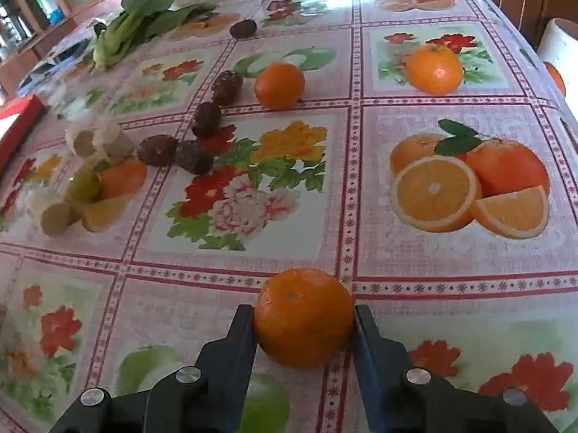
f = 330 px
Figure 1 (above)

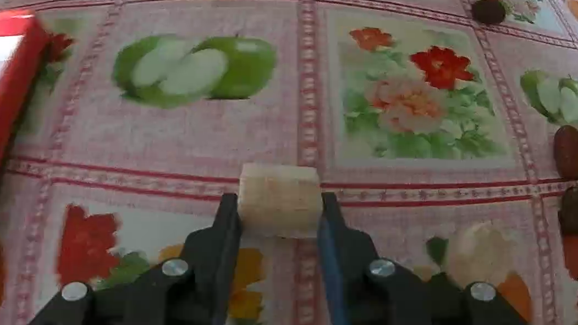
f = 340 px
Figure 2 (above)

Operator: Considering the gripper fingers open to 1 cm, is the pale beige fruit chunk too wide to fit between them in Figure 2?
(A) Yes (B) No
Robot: A
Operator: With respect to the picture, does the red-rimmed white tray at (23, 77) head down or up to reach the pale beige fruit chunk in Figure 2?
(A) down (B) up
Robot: A
